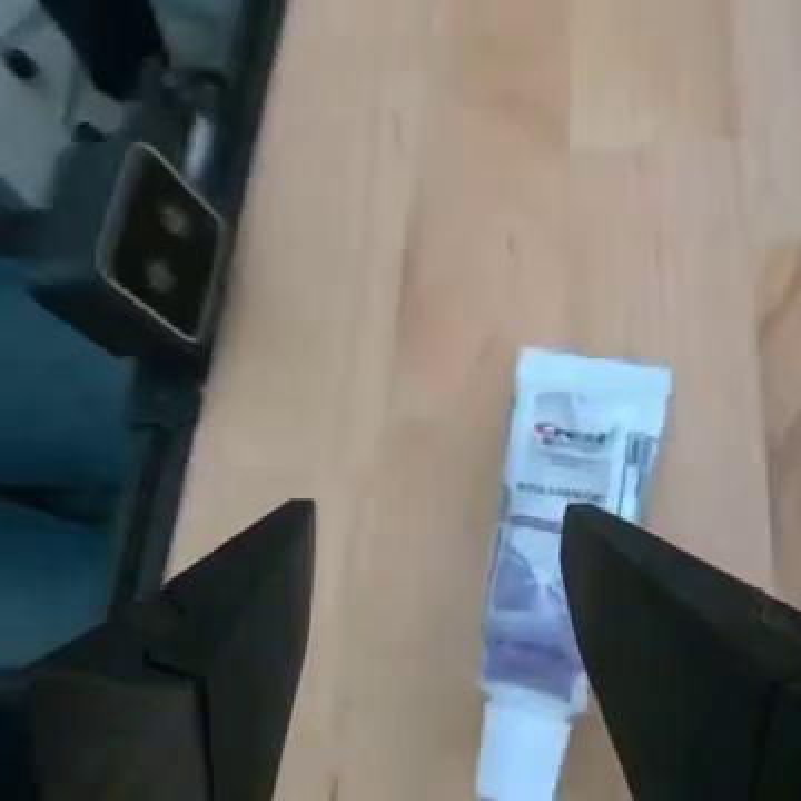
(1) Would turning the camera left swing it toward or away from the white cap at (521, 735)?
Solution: away from
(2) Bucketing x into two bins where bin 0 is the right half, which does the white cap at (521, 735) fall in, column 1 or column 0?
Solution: column 0
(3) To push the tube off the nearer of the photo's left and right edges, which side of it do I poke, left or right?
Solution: left
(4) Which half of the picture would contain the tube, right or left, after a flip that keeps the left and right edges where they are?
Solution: right
